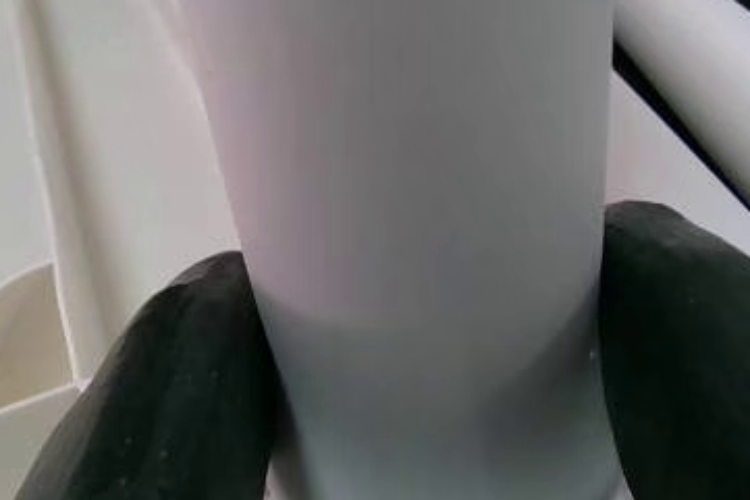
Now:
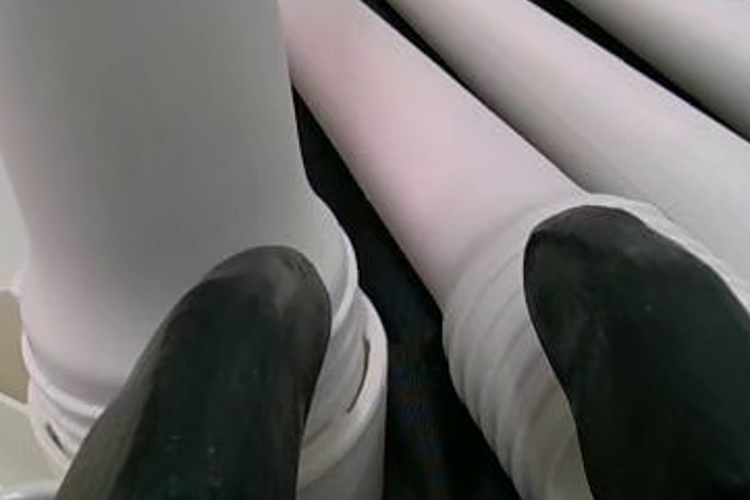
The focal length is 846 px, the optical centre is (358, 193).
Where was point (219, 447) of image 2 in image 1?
on the gripper
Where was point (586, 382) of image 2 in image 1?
on the gripper
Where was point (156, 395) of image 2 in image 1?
on the gripper
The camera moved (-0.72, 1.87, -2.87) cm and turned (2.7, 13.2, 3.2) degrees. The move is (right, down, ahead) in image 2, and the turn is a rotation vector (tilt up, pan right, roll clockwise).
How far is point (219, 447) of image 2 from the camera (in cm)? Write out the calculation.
Same point in image 1: it moves with the camera, so can't triangulate
Depth by eye ≈ 6.2 cm
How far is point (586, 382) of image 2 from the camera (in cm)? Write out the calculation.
Same point in image 1: it moves with the camera, so can't triangulate
Depth by eye ≈ 7.9 cm
